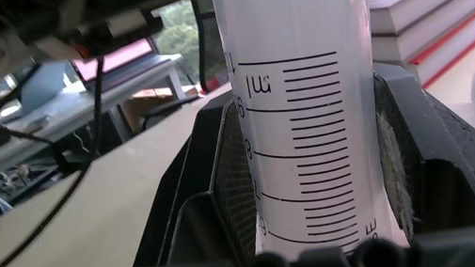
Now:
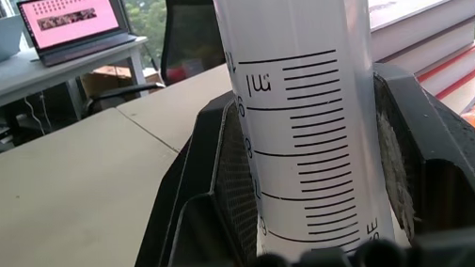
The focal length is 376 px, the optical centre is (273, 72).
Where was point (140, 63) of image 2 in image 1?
[178, 80]
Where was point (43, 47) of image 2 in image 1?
[88, 79]
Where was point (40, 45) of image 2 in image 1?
[85, 77]
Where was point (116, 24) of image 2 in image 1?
[149, 48]
